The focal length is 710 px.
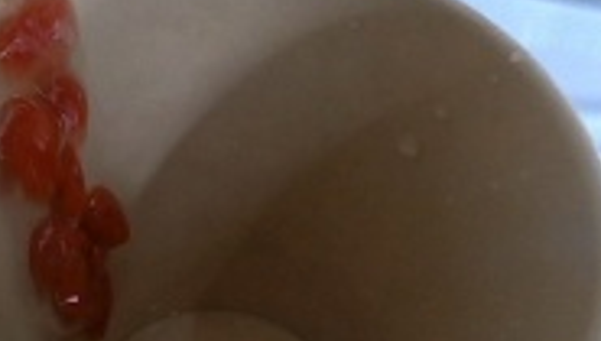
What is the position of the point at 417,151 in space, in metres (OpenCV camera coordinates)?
(0.016, -0.003, 0.103)

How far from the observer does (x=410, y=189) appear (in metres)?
0.11

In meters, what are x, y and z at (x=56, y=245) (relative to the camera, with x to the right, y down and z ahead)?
(-0.035, 0.011, 0.097)

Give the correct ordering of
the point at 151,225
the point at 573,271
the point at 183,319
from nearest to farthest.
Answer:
the point at 573,271 < the point at 151,225 < the point at 183,319

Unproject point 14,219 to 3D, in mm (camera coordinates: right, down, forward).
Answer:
(-37, 6, 87)

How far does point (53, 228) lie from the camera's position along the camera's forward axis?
96mm

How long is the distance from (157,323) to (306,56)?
73 mm

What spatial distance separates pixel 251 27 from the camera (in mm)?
101

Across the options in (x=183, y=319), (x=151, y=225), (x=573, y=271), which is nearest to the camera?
(x=573, y=271)

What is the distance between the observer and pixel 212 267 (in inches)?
5.79

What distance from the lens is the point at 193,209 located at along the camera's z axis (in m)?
0.13

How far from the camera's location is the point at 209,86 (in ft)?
0.36

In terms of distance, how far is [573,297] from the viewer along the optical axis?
0.08 m

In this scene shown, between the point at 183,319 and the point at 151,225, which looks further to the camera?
the point at 183,319

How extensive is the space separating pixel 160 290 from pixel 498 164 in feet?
0.26

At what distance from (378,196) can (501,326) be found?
32 mm

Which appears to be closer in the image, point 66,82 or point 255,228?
point 66,82

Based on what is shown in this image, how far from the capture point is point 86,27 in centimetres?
8.8

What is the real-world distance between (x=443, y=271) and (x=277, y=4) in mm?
43

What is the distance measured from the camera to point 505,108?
91 mm

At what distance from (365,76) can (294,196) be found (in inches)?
1.31

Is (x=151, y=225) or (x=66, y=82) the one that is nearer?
(x=66, y=82)
